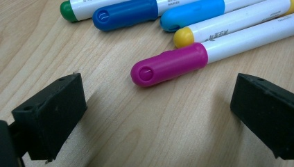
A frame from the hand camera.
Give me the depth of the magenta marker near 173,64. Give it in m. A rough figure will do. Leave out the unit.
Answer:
0.09
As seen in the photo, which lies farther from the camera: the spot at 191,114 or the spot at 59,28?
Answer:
spot at 59,28
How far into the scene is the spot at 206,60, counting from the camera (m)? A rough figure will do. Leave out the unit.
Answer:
0.09
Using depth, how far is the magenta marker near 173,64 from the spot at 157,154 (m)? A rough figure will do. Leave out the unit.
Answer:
0.05
